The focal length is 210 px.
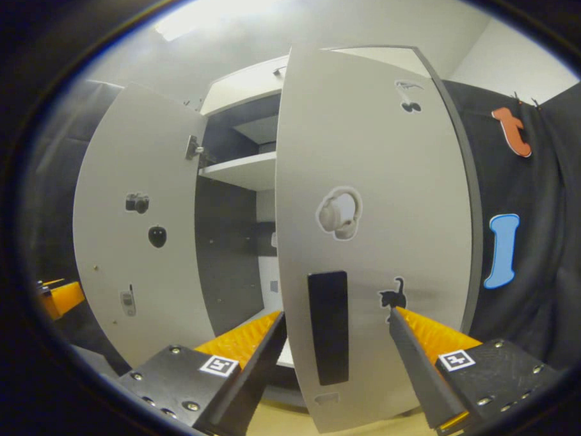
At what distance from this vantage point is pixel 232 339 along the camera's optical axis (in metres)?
0.104

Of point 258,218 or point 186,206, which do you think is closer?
point 186,206

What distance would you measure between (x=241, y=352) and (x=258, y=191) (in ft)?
1.956

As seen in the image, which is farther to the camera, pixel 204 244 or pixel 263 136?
pixel 263 136

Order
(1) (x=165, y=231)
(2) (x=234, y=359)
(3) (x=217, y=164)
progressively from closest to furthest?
1. (2) (x=234, y=359)
2. (1) (x=165, y=231)
3. (3) (x=217, y=164)

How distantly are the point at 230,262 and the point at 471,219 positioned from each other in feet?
1.725

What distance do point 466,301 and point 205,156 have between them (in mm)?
582

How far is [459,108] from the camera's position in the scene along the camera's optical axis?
47.2 cm

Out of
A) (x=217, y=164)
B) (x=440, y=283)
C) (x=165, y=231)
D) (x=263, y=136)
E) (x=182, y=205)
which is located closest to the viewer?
(x=440, y=283)

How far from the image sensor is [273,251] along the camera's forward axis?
640 millimetres

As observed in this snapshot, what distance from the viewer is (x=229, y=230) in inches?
20.47

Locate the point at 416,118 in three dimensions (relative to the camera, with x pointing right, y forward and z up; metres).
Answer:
(0.156, 0.204, 0.155)

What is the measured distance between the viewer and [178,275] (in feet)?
1.115

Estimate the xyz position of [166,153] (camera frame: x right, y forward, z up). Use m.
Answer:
(-0.240, 0.320, 0.136)

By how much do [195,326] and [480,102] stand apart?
1.251 m

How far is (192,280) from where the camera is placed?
1.225 feet

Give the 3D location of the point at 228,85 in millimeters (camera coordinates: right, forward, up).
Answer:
(-175, 395, 367)

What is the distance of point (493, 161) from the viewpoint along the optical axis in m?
0.426

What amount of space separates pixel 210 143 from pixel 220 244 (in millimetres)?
275

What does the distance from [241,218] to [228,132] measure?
270 mm

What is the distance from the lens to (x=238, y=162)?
0.388 meters

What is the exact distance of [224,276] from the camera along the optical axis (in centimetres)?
47.8

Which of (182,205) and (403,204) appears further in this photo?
(182,205)
